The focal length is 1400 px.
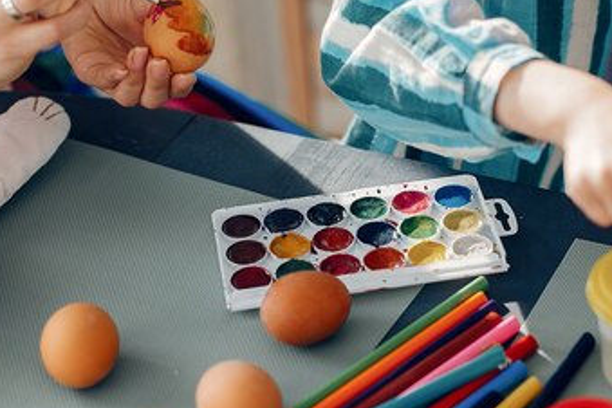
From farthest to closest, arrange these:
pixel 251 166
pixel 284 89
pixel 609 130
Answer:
pixel 284 89 → pixel 251 166 → pixel 609 130

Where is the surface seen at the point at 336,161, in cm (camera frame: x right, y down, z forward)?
(2, -3, 113)

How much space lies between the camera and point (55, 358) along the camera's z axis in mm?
927

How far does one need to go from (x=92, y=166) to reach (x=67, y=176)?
0.9 inches

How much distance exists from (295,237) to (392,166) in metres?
0.12

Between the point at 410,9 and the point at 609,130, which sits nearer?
the point at 609,130

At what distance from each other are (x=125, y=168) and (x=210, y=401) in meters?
0.32

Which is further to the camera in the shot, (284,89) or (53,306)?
(284,89)

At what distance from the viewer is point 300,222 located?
105cm

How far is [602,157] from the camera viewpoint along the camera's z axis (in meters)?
0.78

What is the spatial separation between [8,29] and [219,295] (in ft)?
0.87

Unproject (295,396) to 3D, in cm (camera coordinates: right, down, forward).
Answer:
(-1, 13, 91)

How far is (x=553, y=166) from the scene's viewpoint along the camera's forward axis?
1.32 meters

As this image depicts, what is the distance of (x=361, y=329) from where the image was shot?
0.96 metres

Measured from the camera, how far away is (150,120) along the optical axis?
120 centimetres

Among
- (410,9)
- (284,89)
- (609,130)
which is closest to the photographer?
(609,130)

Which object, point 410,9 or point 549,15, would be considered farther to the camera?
point 549,15

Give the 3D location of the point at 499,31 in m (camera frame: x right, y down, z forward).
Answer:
(0.12, -0.11, 0.91)

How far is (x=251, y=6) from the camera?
2.18 metres

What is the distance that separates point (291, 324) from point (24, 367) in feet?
0.62

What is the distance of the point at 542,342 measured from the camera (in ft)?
3.06

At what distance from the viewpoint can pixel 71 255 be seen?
1061 millimetres

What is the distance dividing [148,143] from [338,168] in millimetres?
167
